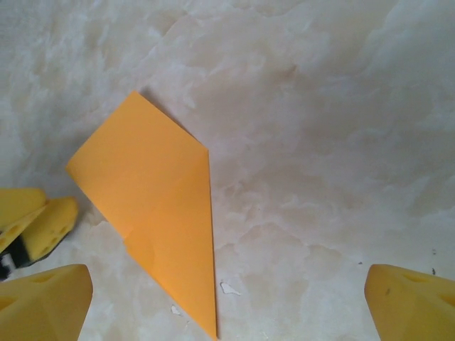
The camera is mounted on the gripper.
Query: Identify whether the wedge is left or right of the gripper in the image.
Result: Left.
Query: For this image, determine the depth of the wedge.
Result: Around 21.7 cm.
